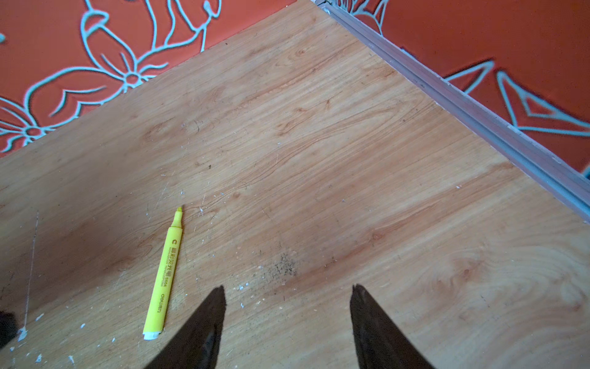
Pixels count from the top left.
Input: Could you estimate how far the point at (409, 309) is from the camera?
(A) 8 centimeters
(B) 17 centimeters
Output: (B)
Input: Calculate the distance from the point at (146, 29) to the point at (184, 343).
(A) 113 centimeters
(B) 167 centimeters
(C) 52 centimeters
(D) 77 centimeters
Output: (C)
Input: What's the z-distance of the point at (184, 343) from the camera?
(A) 6 centimeters
(B) 12 centimeters
(C) 24 centimeters
(D) 3 centimeters
Output: (A)
Input: How far is the point at (336, 121) from where the picture was taken?
(A) 14 centimeters
(B) 27 centimeters
Output: (B)
Input: Depth comparison between the point at (146, 29) and the point at (248, 244): which is farther?
(A) the point at (248, 244)
(B) the point at (146, 29)
Output: (B)
Input: Not the pixel distance, the real one: how far is the point at (88, 329) from the point at (336, 121)?
(A) 23 centimeters
(B) 35 centimeters
Output: (B)
